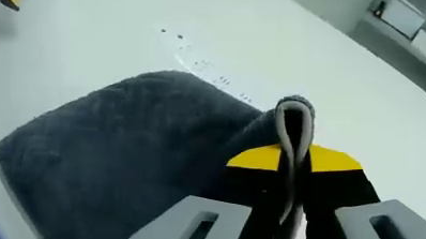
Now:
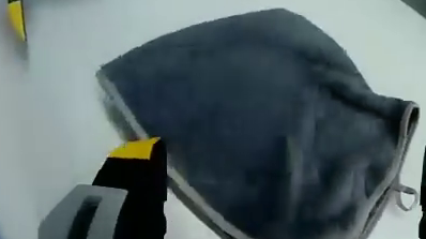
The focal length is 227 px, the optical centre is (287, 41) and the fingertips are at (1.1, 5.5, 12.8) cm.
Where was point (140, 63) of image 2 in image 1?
[31, 141]
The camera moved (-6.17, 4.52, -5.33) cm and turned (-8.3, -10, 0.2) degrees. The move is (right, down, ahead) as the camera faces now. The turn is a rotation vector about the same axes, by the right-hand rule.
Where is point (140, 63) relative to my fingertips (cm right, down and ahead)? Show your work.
Same point in image 1: (31, 141)
Lens distortion: too large to triangulate
Depth by eye ≈ 16.5 cm
Right of the camera ≈ -12.7 cm
Down from the camera ≈ 1.9 cm
From the fingertips = (right, down, depth) − fingertips = (-12.7, 1.9, 16.5) − (1.1, 5.5, 12.8) = (-13.8, -3.6, 3.7) cm
Is that point where the fingertips would close? no
